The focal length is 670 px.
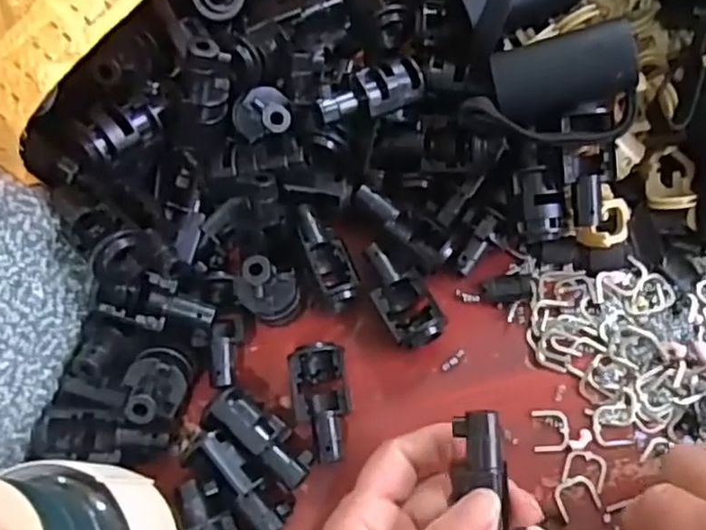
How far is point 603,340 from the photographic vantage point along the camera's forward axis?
31.0 cm

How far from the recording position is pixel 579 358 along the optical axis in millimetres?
311

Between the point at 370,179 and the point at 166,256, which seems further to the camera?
the point at 370,179

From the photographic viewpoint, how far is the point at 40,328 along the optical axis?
11.29 inches

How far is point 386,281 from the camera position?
0.316m

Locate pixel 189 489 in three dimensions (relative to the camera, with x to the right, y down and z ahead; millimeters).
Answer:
(-72, 99, 297)

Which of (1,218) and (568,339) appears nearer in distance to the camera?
(1,218)

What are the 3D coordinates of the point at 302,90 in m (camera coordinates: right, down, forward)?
(-0.023, -0.083, 0.326)

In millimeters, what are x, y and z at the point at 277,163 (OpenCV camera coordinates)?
(-34, -47, 316)

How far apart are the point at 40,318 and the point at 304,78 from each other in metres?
0.159

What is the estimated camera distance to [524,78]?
0.290 m

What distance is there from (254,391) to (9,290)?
11.3 centimetres

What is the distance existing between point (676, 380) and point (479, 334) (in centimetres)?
9.4

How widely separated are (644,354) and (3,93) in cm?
28.8

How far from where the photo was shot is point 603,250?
0.319m

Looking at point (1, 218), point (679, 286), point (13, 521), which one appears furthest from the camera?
point (679, 286)

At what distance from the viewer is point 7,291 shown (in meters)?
0.274

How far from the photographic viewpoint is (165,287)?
30.8 cm

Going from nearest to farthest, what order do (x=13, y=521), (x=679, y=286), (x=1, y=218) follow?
(x=13, y=521), (x=1, y=218), (x=679, y=286)

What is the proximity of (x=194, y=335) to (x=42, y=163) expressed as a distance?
105mm

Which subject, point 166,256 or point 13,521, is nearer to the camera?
point 13,521

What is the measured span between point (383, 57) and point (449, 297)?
0.125 meters

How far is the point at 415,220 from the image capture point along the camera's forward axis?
0.330 m
